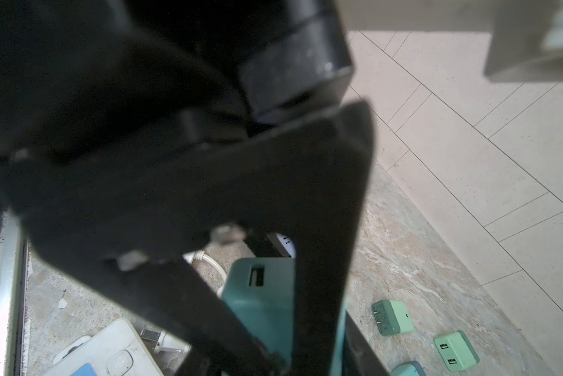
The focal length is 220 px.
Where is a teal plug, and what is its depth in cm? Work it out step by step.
Position in the image: (453, 346)
Edges: (442, 358), (470, 343)
Size in the image = √((470 - 442)² + (358 - 343)²) = 32 px
True size ≈ 5.1 cm
Depth = focal length × true size / size in the image = 220 × 5.1 / 32 = 35.1 cm
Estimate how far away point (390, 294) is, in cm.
37.4
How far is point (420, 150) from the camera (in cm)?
59.2
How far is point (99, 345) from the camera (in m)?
0.180
